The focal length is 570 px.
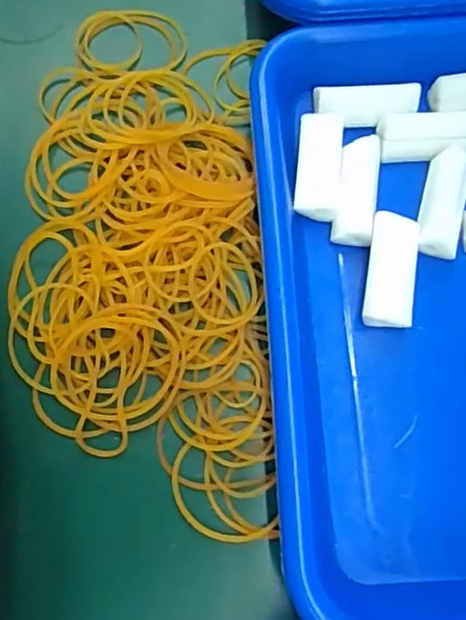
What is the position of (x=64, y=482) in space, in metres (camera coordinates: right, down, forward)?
(-0.067, 0.069, 0.229)

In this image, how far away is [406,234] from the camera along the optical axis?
0.764 ft

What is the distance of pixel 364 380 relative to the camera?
0.763 feet

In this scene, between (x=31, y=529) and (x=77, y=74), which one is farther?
(x=77, y=74)

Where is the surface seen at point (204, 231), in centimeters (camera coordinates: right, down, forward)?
(-1.2, -3.3, 23.4)

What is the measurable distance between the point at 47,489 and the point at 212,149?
16.0 cm

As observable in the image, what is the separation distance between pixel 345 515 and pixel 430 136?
0.535 ft

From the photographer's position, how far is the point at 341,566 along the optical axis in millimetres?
212

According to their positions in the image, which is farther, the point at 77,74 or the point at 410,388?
the point at 77,74

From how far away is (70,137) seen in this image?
26.0 centimetres

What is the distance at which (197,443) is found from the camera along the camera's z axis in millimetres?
223

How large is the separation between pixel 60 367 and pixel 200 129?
4.84 inches

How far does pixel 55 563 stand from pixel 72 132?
18.5cm

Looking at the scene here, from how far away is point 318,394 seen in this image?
22.8 cm

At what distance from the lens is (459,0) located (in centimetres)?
24.6

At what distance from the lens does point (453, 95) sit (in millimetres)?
258

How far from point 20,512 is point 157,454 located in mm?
57

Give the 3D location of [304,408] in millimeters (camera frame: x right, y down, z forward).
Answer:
(28, 38, 225)

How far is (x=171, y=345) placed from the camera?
228 mm

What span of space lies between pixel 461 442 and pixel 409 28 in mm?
179

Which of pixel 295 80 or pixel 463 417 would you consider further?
pixel 295 80
